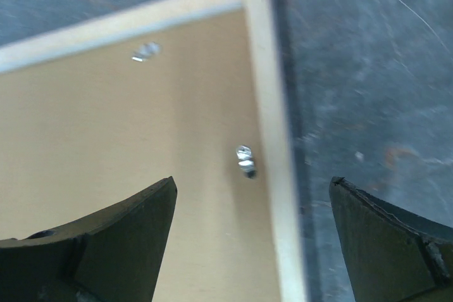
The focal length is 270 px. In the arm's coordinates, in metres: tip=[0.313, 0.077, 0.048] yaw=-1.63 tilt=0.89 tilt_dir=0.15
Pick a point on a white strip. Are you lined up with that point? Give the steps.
White strip: pixel (266, 69)
Going straight down, the gripper lands at: (268, 175)
Error right in the image ≈ 0.000 m
Error up in the image ≈ 0.073 m
Image right, in the arm's axes = (cos(yaw), sin(yaw)) = (cos(-1.63), sin(-1.63)) = (-0.059, -0.998)
Image up, in the arm's axes = (-sin(yaw), cos(yaw)) = (0.998, -0.059)
Move = error right * image right + error up * image up = 0.000 * (-0.059, -0.998) + 0.073 * (0.998, -0.059) = (0.073, -0.004) m
Goal = tip + move = (0.313, 0.077) + (0.073, -0.004) = (0.386, 0.073) m
Distance to move = sqrt(0.073^2 + (-0.004)^2) = 0.073 m
Lined up (within 0.02 m)? 0.073 >= 0.02, so no
